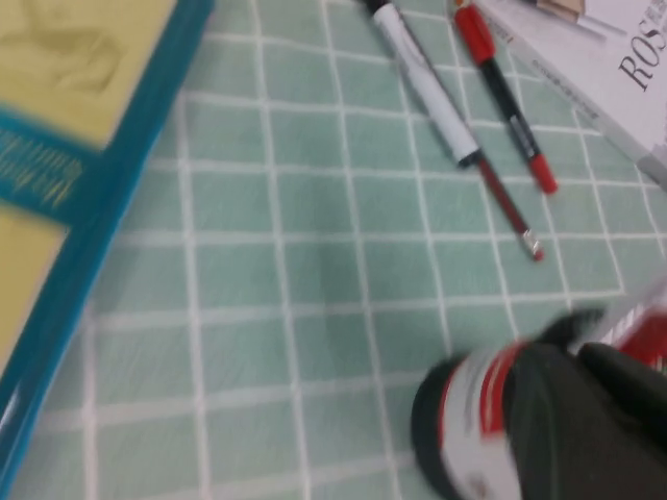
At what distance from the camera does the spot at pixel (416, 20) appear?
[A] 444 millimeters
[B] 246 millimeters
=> A
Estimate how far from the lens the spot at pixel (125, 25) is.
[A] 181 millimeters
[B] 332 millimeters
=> B
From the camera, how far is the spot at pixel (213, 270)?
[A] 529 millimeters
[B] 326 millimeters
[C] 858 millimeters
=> B
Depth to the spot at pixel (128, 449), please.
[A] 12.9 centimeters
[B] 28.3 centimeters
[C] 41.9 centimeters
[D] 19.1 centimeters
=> B
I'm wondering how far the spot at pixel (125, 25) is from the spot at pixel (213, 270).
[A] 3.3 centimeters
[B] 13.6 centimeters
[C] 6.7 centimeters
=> B
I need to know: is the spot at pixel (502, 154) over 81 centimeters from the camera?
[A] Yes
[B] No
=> B
